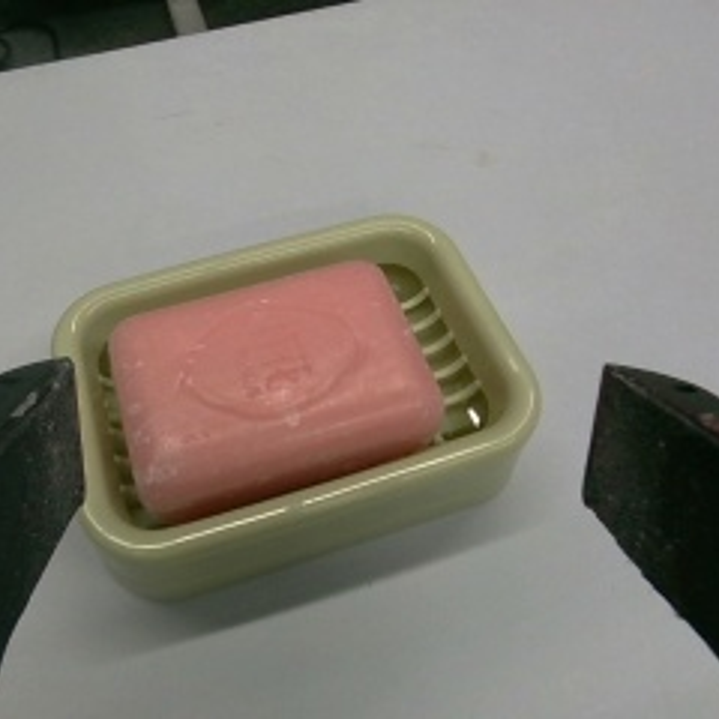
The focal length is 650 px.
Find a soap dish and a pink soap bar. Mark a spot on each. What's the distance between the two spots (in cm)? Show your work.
Soap dish: at (178, 561), depth ≈ 15.3 cm
Pink soap bar: at (277, 387), depth ≈ 15.7 cm
Offset in the image plane ≈ 4.7 cm
Depth offset = 15.7 − 15.3 = 0.4 cm
Distance = √(offset in the image plane² + depth offset²) = √(4.7² + 0.4²) = 4.7 cm
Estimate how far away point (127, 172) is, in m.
0.261
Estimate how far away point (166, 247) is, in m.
0.240
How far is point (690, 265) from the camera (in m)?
0.229
